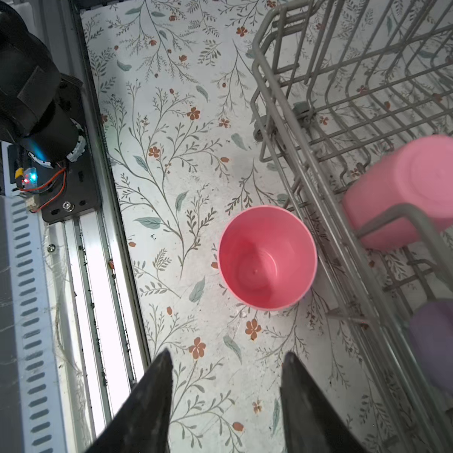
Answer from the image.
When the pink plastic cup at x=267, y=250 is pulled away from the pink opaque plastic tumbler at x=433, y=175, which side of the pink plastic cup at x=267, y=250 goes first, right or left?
left
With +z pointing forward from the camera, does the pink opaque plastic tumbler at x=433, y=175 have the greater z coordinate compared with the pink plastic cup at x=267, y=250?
no
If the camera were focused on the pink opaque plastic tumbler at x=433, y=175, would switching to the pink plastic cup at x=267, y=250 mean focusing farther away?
yes
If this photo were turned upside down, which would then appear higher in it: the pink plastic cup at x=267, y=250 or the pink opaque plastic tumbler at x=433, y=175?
the pink plastic cup
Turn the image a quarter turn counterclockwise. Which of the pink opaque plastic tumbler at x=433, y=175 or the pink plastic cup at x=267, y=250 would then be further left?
the pink opaque plastic tumbler
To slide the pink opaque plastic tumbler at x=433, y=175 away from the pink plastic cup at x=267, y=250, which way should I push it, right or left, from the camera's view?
right
